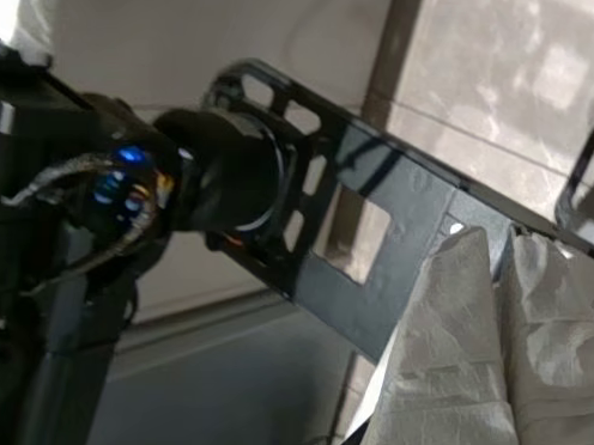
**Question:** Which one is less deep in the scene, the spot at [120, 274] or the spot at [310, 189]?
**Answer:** The spot at [120, 274]

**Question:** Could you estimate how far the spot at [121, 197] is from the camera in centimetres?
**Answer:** Around 42.7 centimeters

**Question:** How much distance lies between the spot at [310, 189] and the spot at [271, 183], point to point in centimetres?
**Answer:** Around 3.1 centimeters

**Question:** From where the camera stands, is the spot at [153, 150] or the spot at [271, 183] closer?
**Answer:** The spot at [153, 150]

